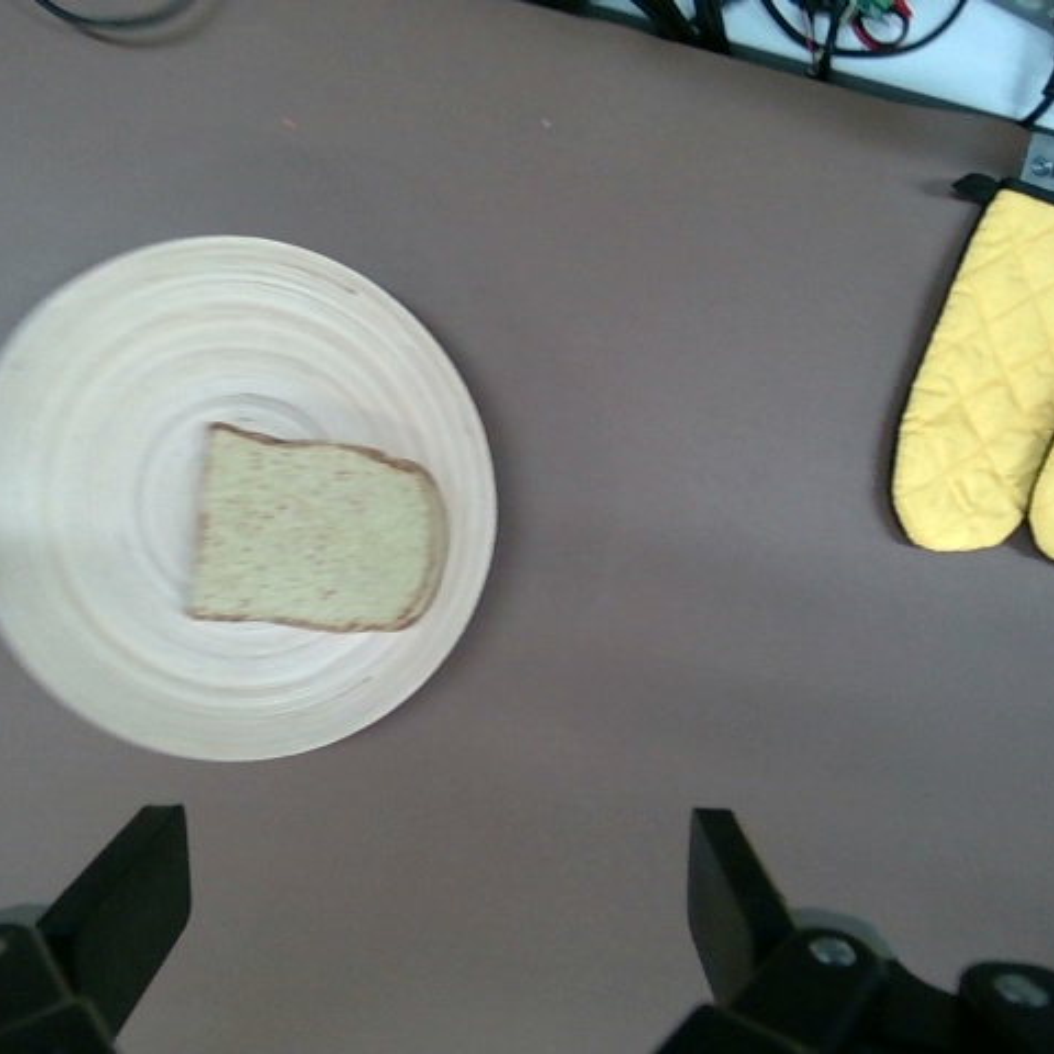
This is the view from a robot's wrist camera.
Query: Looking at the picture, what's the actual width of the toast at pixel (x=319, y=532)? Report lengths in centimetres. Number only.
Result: 14.7
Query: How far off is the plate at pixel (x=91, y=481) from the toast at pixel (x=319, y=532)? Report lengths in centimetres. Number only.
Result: 14.1
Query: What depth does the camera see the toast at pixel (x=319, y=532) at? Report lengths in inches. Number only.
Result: 19.6
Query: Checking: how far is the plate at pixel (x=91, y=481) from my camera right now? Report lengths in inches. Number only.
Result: 19.9
